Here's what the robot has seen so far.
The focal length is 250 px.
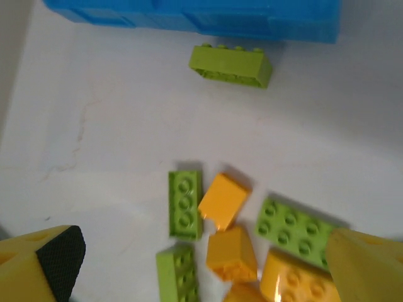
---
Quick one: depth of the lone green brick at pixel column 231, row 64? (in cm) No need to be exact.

20 centimetres

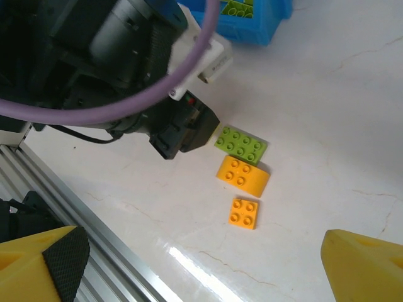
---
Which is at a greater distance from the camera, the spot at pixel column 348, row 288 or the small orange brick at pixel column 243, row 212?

the small orange brick at pixel column 243, row 212

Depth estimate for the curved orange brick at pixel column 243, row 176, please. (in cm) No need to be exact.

30 centimetres

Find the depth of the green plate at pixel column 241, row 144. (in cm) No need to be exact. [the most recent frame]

32 centimetres

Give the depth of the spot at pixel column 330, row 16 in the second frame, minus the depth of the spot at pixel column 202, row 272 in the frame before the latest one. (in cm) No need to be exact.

9 centimetres

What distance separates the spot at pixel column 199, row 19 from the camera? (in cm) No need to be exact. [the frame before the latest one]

19 centimetres

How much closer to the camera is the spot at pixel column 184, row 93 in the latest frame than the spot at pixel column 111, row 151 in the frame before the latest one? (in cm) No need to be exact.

5 centimetres

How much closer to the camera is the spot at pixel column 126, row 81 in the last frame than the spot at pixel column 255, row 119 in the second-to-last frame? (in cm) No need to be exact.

5 centimetres

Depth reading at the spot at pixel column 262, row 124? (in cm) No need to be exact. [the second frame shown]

32 centimetres

